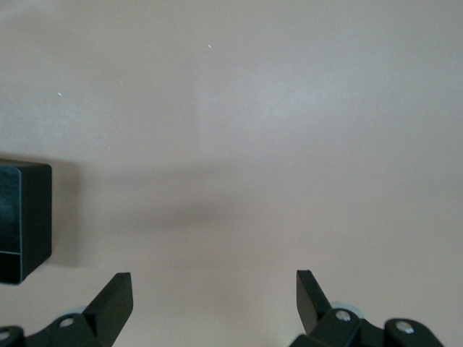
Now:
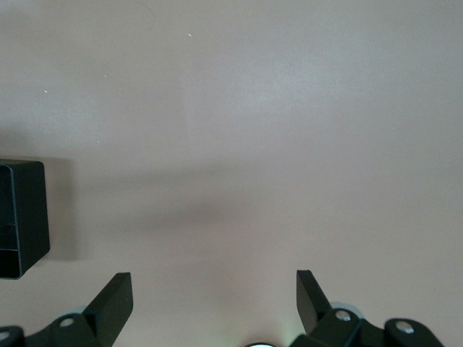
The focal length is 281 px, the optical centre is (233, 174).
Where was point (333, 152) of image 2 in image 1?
[347, 171]
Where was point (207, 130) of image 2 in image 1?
[221, 142]
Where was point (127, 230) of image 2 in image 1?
[133, 239]
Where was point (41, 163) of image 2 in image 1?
[49, 166]
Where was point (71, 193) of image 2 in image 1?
[77, 198]
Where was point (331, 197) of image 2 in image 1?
[342, 217]
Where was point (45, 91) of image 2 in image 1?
[59, 94]
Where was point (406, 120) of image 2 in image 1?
[422, 143]
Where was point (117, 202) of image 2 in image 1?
[124, 210]
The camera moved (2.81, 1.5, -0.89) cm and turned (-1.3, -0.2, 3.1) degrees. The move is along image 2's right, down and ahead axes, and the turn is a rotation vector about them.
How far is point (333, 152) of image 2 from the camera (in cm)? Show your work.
Match in image 1: (347, 171)
Lens distortion: small
With the camera's turn undone = (347, 171) rotated by (1.3, 0.2, -3.1) degrees = (348, 158)
Parallax in x = 348 - 333 = 15 px
Pixels from centre = 348 - 233 = 115 px
Depth = (focal length × move right - pixels from centre × move ahead) / parallax = (281 × 2.81 - 115 × (-0.89)) / 15 = (789.61 - (-102.35)) / 15 = 891.96 / 15 = 59.5 cm
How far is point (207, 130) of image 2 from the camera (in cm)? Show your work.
Match in image 1: (221, 142)
Lens distortion: small
With the camera's turn undone = (221, 142) rotated by (1.3, 0.2, -3.1) degrees = (220, 136)
Parallax in x = 220 - 207 = 13 px
Pixels from centre = 220 - 233 = -13 px
Depth = (focal length × move right - pixels from centre × move ahead) / parallax = (281 × 2.81 - (-13) × (-0.89)) / 13 = (789.61 - 11.57) / 13 = 778.04 / 13 = 59.8 cm
